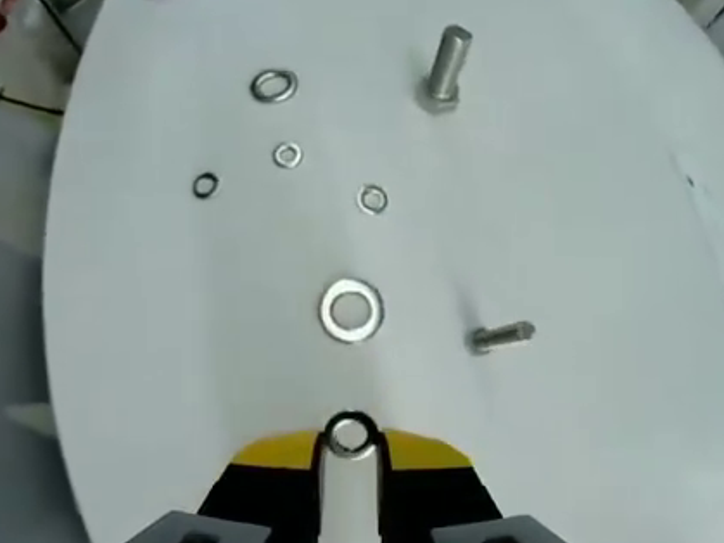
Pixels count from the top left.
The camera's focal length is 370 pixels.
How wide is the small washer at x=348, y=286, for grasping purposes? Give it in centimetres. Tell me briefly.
Approximately 3.4 centimetres.

